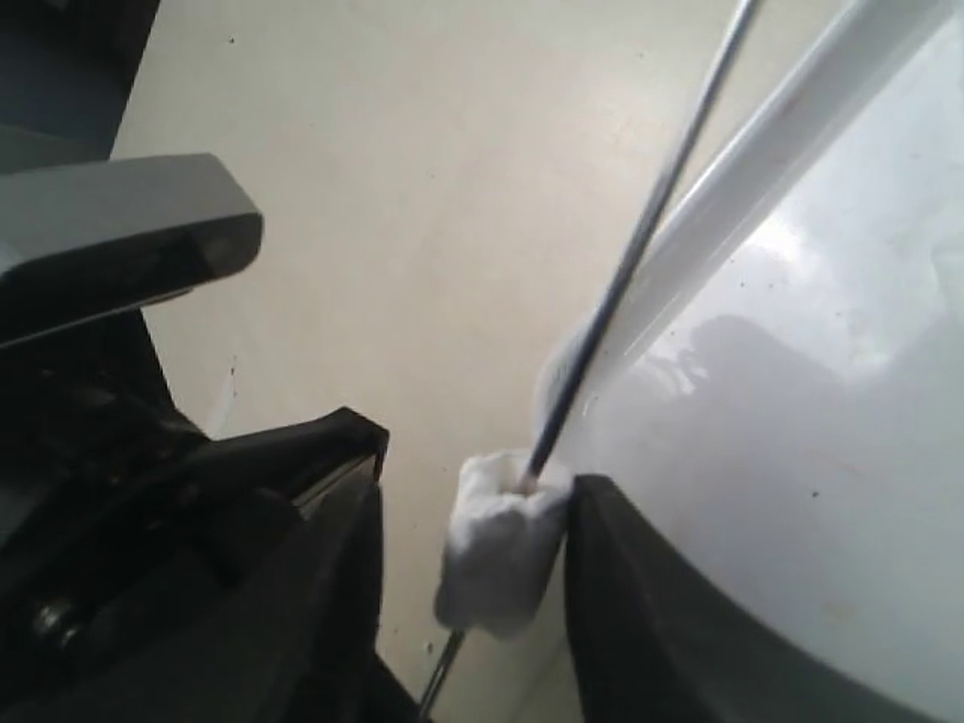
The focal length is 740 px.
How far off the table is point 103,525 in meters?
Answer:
Point 103,525 is 0.144 m above the table.
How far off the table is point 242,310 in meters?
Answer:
Point 242,310 is 0.000 m above the table.
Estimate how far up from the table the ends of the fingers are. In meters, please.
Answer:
To bring its tips level with the table, the hand must descend 0.100 m.
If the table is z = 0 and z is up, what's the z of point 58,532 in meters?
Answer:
Measured up from the table, point 58,532 is at 0.151 m.
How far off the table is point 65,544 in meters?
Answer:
Point 65,544 is 0.150 m above the table.
